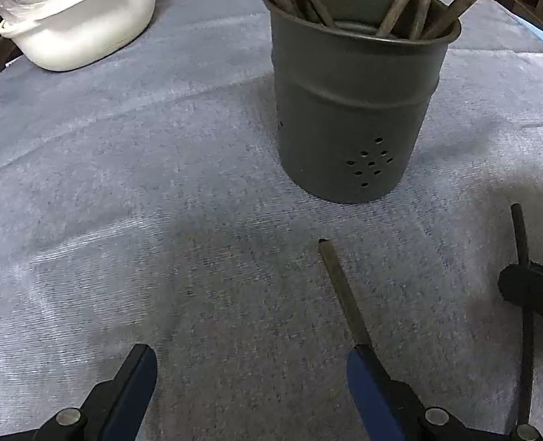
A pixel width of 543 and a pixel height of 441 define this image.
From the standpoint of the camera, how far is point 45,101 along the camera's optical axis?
25.7 cm

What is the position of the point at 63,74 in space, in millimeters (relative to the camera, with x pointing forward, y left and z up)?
(279, 210, 160)

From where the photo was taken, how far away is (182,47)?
0.901ft

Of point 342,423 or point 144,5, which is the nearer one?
point 342,423

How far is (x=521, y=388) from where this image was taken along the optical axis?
0.391ft

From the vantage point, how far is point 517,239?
0.517 ft

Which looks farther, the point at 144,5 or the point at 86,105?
the point at 144,5

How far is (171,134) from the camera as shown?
0.21 meters

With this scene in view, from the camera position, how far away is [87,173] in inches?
7.88

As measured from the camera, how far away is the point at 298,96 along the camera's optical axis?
132mm

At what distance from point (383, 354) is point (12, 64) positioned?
519mm

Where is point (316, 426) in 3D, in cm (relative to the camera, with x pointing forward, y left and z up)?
(12.2, -2.0, -8.5)

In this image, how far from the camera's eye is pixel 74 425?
0.06 meters

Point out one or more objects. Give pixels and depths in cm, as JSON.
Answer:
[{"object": "white pot", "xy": [85, 33], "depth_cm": 24.5}, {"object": "dark grey perforated holder", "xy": [360, 105], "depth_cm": 11.9}, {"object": "dark slim utensil", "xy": [520, 237], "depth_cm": 15.6}]

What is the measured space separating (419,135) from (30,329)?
0.27 m

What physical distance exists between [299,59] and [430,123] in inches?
5.45

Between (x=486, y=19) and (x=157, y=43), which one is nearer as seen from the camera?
(x=157, y=43)

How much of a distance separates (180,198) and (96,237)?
5.4 cm
